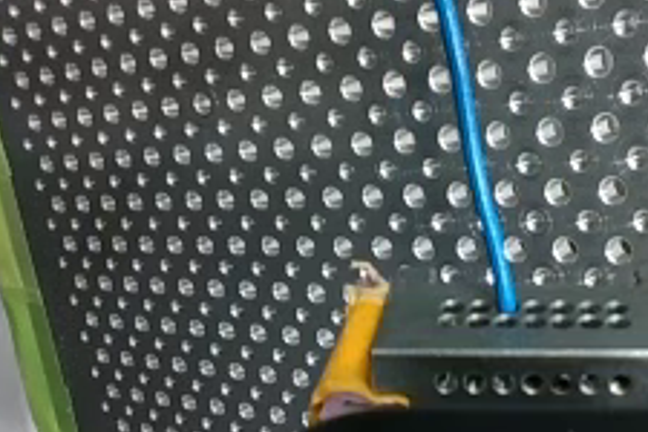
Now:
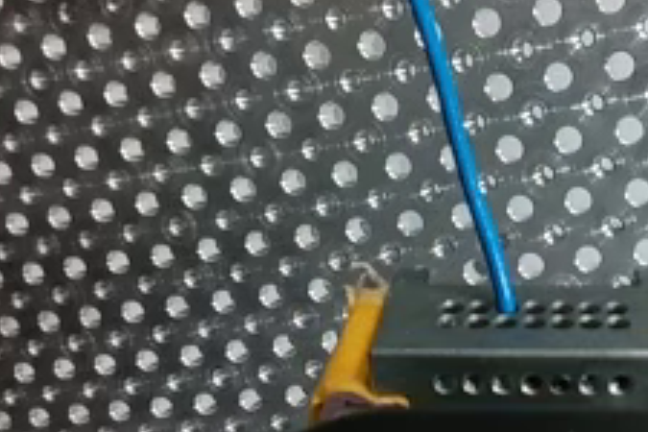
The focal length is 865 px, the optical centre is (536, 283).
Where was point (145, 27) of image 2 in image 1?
out of view
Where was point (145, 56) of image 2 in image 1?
out of view
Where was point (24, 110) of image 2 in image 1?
out of view
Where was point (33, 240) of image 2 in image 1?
out of view
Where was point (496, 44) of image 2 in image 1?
out of view
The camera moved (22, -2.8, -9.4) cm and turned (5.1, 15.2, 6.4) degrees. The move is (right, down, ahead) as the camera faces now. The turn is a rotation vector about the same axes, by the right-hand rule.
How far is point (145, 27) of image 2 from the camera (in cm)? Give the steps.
Match in image 1: out of view, so can't triangulate
Depth ≈ 30.6 cm
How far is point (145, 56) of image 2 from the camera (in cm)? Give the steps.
Match in image 1: out of view, so can't triangulate
Depth ≈ 30.8 cm
